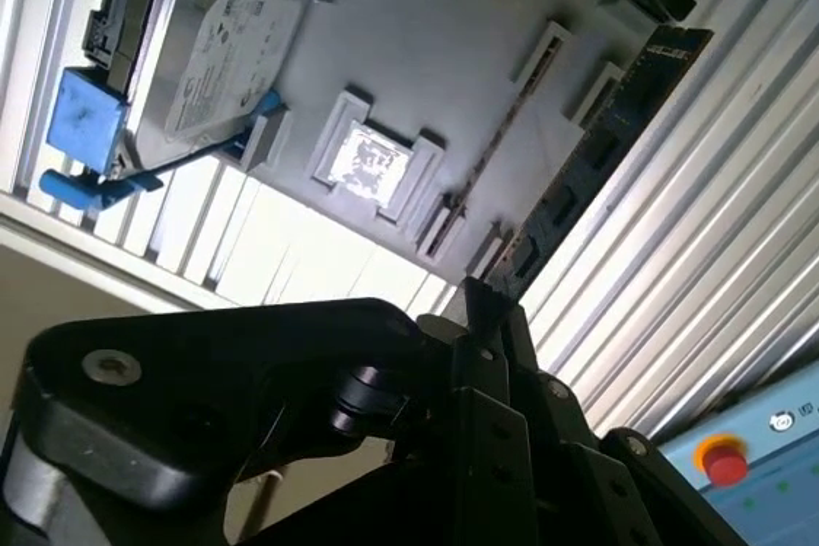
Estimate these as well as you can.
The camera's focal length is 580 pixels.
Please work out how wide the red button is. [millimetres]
28 mm

